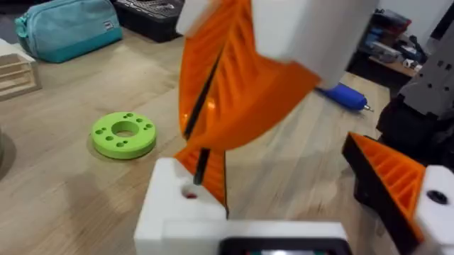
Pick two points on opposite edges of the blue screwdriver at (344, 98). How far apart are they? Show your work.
Physical size ≈ 4.7 cm
Opposite edges: (341, 106), (350, 88)
Apparent size = √((350 − 341)² + (106 − 88)²) = 20 px
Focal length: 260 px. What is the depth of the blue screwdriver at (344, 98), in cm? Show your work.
Distance = focal length × physical size / apparent size = 260 × 4.7 / 20 = 61.1 cm
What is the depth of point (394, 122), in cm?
34.0
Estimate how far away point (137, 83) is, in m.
0.52
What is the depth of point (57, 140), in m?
0.35
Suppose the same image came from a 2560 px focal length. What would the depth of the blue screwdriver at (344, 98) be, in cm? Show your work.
Distance = focal length × physical size / apparent size = 2560 × 4.7 / 20 = 601.6 cm
